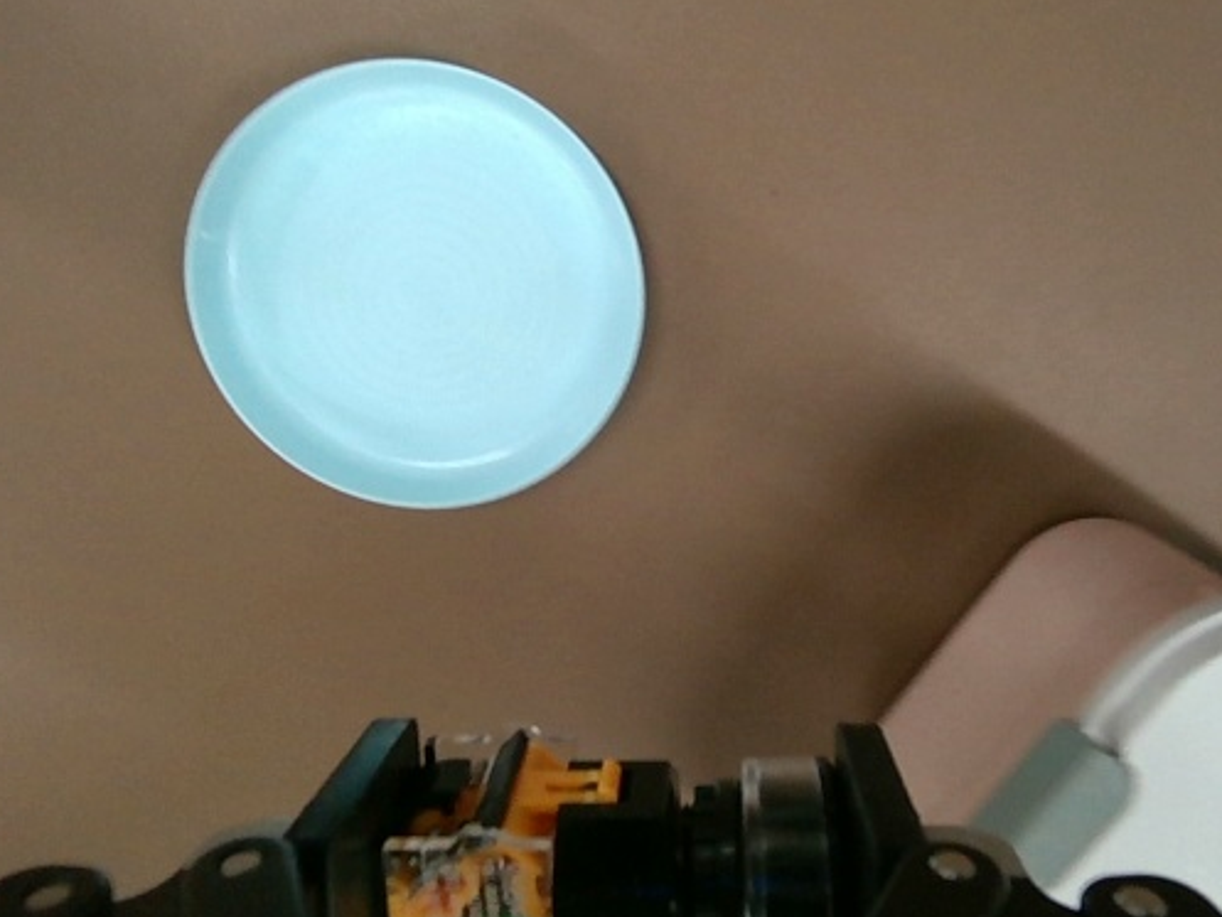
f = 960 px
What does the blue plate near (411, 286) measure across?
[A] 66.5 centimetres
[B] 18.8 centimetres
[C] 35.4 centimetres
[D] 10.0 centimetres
[B]

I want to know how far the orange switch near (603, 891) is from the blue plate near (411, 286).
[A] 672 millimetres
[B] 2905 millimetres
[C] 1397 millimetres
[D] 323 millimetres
[D]

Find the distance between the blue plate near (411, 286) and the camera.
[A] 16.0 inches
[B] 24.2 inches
[A]

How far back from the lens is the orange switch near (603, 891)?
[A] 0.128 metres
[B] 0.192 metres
[A]

